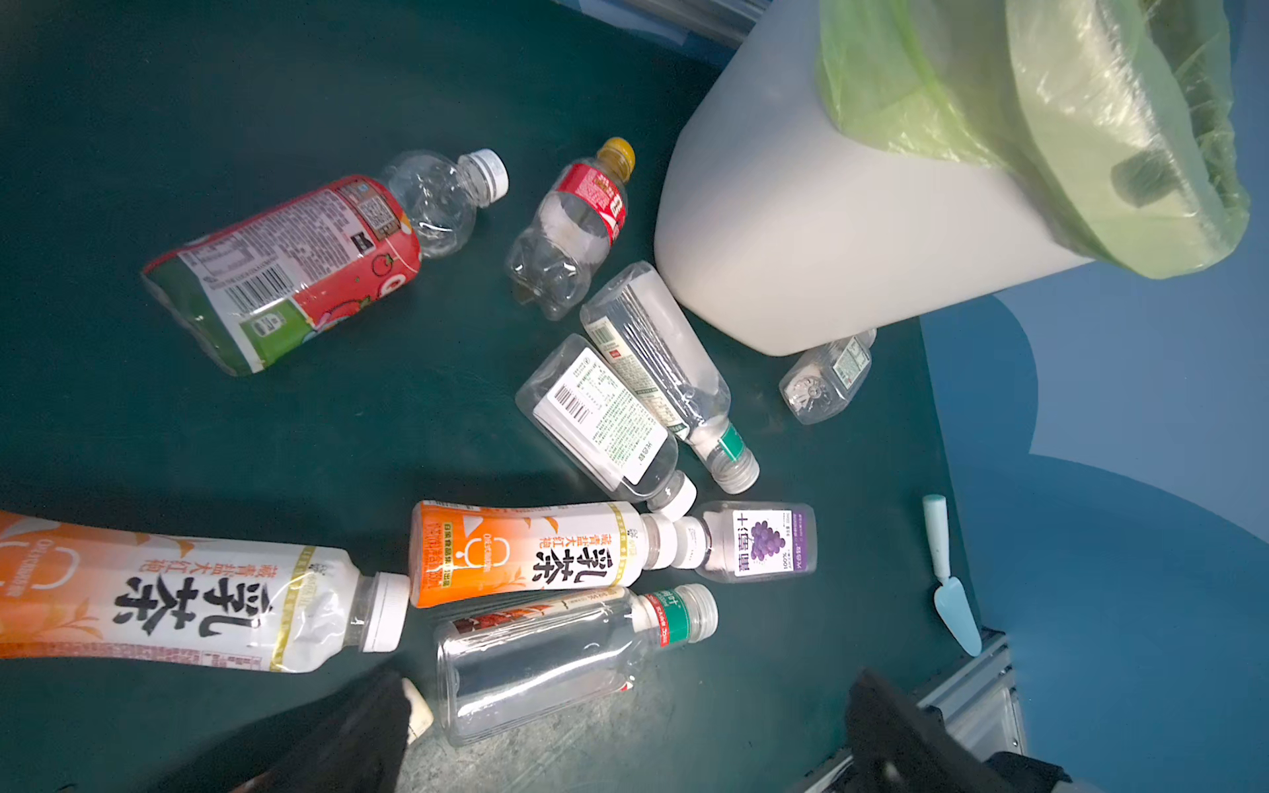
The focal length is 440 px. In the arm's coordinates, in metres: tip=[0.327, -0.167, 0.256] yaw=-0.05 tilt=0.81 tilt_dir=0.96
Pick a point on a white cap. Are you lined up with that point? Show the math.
White cap: at (486, 178)
Going straight down, the gripper lands at: (461, 585)
Error right in the image ≈ -0.001 m
Error up in the image ≈ 0.252 m
Image right, in the arm's axes = (cos(yaw), sin(yaw)) = (cos(-0.05), sin(-0.05)) = (0.999, -0.050)
Image up, in the arm's axes = (-sin(yaw), cos(yaw)) = (0.050, 0.999)
Move = error right × image right + error up × image up = -0.001 × (0.999, -0.050) + 0.252 × (0.050, 0.999) = (0.012, 0.252) m
Goal = tip + move = (0.327, -0.167) + (0.012, 0.252) = (0.339, 0.085) m
Distance to move = √(0.012² + 0.252²) = 0.252 m
Lined up (within 0.02 m)? 0.252 ≥ 0.02, so no
